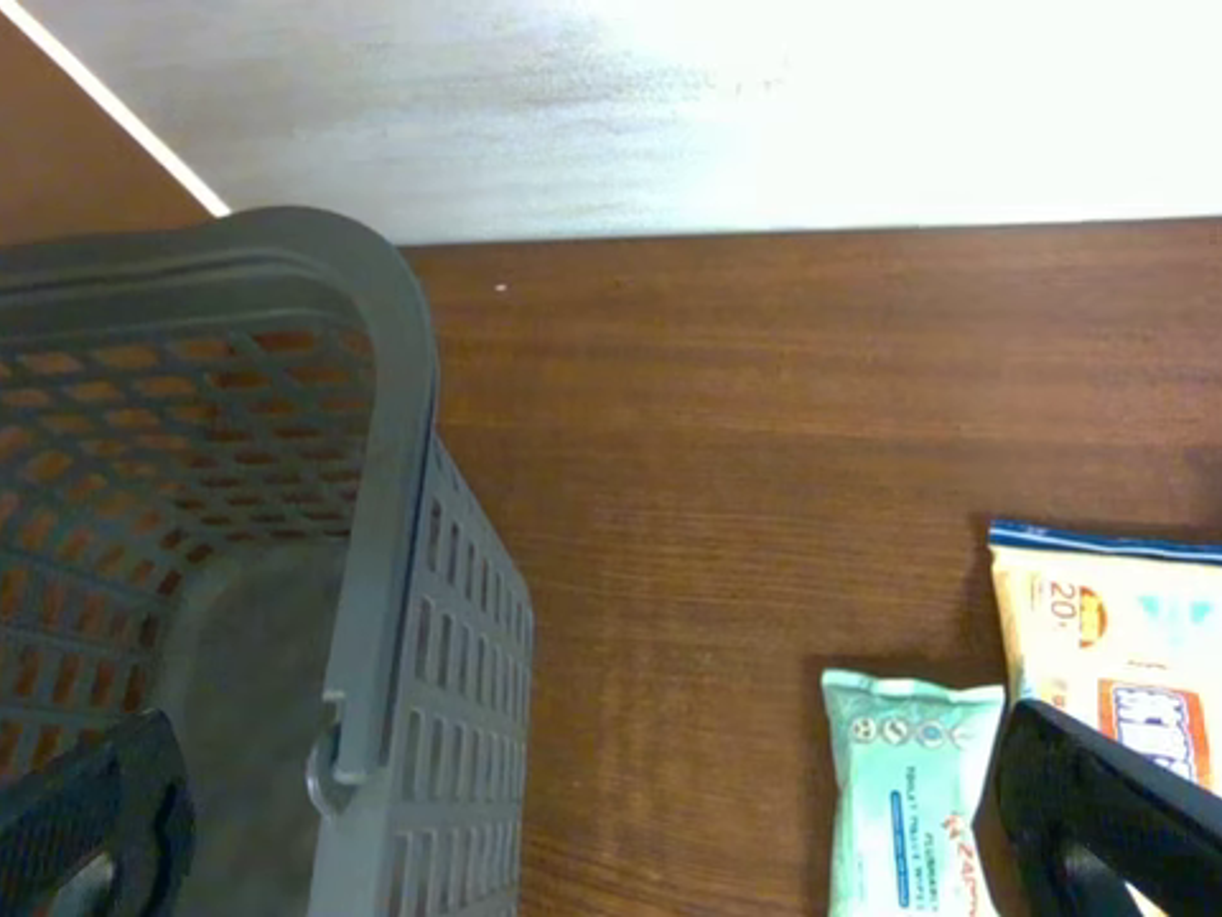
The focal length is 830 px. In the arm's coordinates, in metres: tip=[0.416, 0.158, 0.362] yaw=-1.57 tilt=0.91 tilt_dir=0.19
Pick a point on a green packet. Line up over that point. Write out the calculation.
Green packet: pixel (912, 727)
Going straight down, the gripper lands at: (761, 821)
Error right in the image ~ 0.077 m
Error up in the image ~ 0.041 m
Image right, in the arm's axes = (cos(yaw), sin(yaw)) = (cos(-1.57), sin(-1.57)) = (0.001, -1.000)
Image up, in the arm's axes = (-sin(yaw), cos(yaw)) = (1.000, 0.001)
Move = error right * image right + error up * image up = 0.077 * (0.001, -1.000) + 0.041 * (1.000, 0.001) = (0.041, -0.077) m
Goal = tip + move = (0.416, 0.158) + (0.041, -0.077) = (0.457, 0.081) m
Distance to move = sqrt(0.041**2 + (-0.077)**2) = 0.087 m
Lined up before the move (within 0.02 m)? 0.087 >= 0.02, so no
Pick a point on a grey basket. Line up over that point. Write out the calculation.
Grey basket: pixel (131, 510)
Going straight down, the gripper lands at: (761, 821)
Error right in the image ~ -0.324 m
Error up in the image ~ 0.154 m
Image right, in the arm's axes = (cos(yaw), sin(yaw)) = (cos(-1.57), sin(-1.57)) = (0.001, -1.000)
Image up, in the arm's axes = (-sin(yaw), cos(yaw)) = (1.000, 0.001)
Move = error right * image right + error up * image up = -0.324 * (0.001, -1.000) + 0.154 * (1.000, 0.001) = (0.154, 0.324) m
Goal = tip + move = (0.416, 0.158) + (0.154, 0.324) = (0.570, 0.482) m
Distance to move = sqrt(0.154**2 + 0.324**2) = 0.359 m
Lined up before the move (within 0.02 m)? 0.359 >= 0.02, so no
